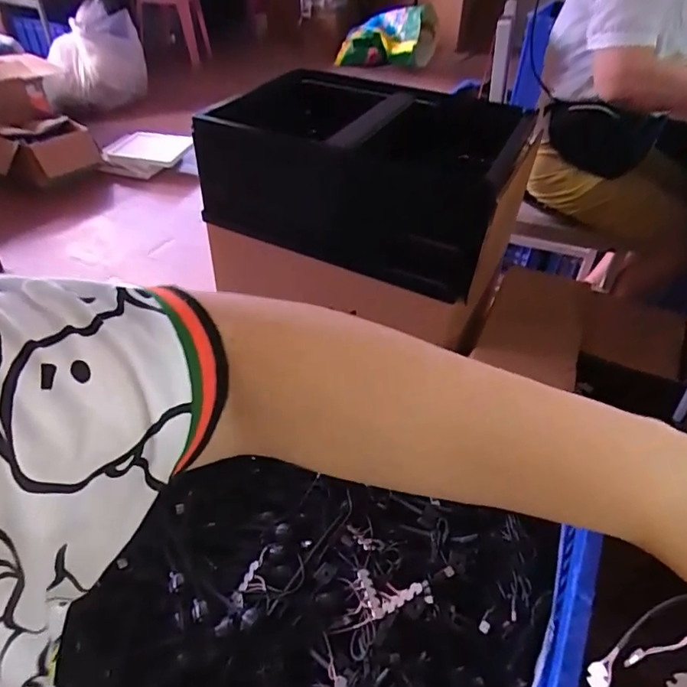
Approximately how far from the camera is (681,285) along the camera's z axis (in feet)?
4.21

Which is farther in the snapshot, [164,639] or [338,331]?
[164,639]

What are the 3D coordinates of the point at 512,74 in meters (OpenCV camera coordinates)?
(0.517, -0.821, 1.579)

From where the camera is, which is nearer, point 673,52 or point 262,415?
point 262,415

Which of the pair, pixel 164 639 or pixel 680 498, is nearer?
pixel 680 498

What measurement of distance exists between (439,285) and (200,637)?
2.262ft

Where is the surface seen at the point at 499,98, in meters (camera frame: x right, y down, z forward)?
(0.358, -0.564, 1.189)

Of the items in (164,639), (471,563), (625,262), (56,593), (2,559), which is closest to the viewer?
(2,559)

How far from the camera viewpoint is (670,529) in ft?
0.71

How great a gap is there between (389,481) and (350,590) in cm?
53.0

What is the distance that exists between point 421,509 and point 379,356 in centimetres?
63.2

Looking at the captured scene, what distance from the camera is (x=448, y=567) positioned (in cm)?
73.9

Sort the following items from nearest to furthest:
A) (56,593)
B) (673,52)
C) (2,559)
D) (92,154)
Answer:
1. (2,559)
2. (56,593)
3. (673,52)
4. (92,154)

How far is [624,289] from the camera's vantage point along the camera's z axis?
4.294ft

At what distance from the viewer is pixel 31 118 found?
2.33 metres

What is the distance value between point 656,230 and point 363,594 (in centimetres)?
119.0

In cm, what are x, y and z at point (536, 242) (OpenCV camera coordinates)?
(62.1, -32.3, 166.1)

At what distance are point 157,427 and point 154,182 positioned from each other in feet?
7.64

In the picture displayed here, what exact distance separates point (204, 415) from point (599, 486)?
0.17 m

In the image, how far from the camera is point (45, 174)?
222.6 cm

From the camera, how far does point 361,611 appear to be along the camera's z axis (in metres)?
0.68

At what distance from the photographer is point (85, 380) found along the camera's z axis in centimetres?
19.4

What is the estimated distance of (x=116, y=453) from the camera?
20.2 centimetres
